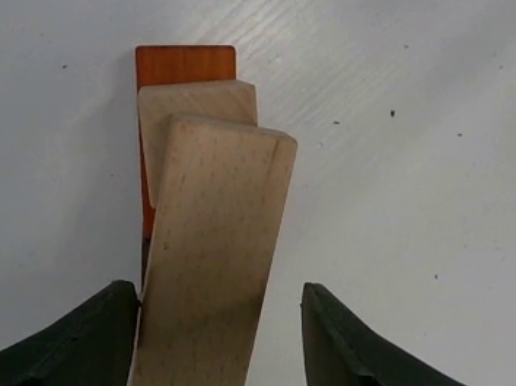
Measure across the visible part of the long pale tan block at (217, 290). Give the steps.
Real size ≈ 2.9 cm
Endpoints: (146, 279), (263, 298)
Size in the image = √((263 − 146)² + (298 − 279)²) = 119 px
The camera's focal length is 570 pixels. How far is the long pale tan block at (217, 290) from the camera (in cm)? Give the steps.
Depth = focal length × real size ÷ size in the image = 570 × 2.9 ÷ 119 = 13.9 cm
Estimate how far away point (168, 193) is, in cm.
13.4
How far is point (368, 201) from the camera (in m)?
0.220
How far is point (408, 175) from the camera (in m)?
0.220
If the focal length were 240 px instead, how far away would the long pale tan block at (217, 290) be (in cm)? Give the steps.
Depth = focal length × real size ÷ size in the image = 240 × 2.9 ÷ 119 = 5.8 cm
